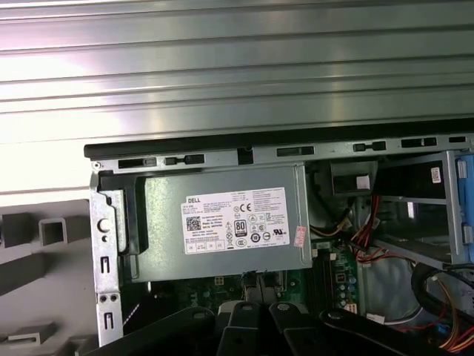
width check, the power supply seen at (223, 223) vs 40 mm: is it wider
Yes.
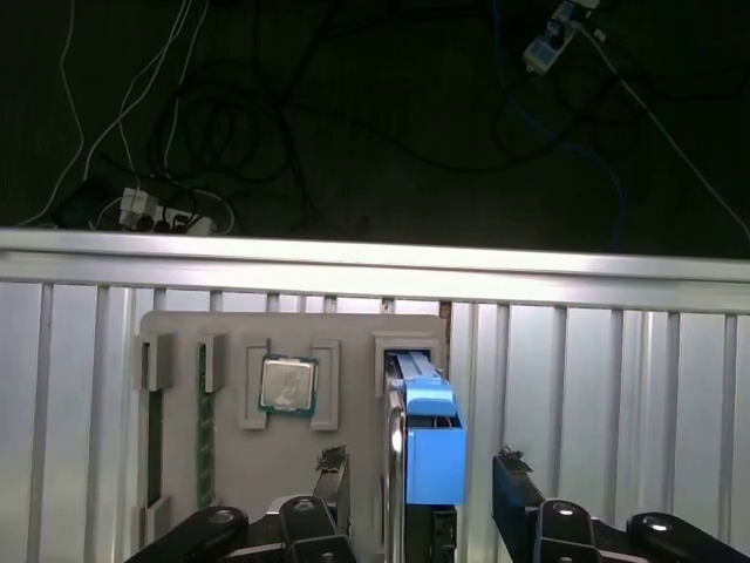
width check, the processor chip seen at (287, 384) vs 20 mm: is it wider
Yes.
